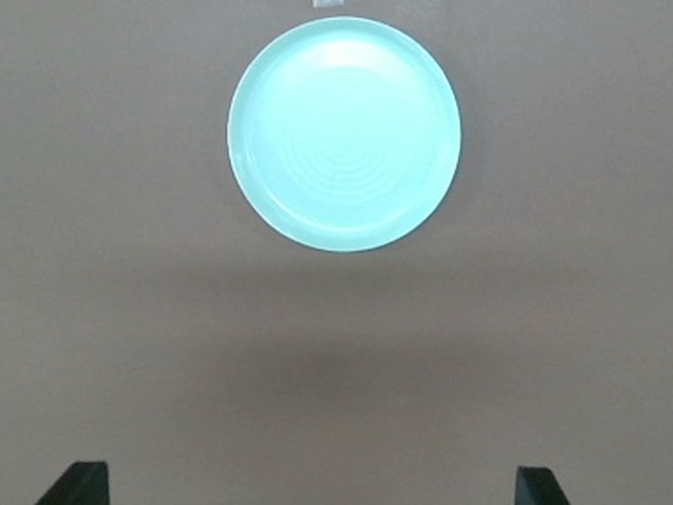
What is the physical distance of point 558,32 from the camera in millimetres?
533

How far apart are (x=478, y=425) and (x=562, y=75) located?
0.304 m

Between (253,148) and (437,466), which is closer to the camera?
(253,148)

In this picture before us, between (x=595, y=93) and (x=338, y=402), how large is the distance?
0.336 metres

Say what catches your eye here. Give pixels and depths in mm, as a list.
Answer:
- pale green plate (343, 136): 555 mm

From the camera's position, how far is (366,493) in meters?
0.619

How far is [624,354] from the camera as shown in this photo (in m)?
0.583

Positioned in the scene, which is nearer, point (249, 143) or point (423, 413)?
point (249, 143)

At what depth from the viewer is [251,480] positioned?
2.039ft

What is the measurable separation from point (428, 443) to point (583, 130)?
0.297 m

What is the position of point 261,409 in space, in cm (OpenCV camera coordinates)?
(-6.4, 13.6, 60.8)

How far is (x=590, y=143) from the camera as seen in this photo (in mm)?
549

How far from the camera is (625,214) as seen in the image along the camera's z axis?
55.9 centimetres

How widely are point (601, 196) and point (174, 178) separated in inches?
13.84

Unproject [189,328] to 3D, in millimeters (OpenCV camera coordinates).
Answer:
(-126, 64, 596)

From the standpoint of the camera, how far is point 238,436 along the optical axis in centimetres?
61.3

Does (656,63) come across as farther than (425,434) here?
No

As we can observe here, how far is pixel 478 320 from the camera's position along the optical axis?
1.914ft
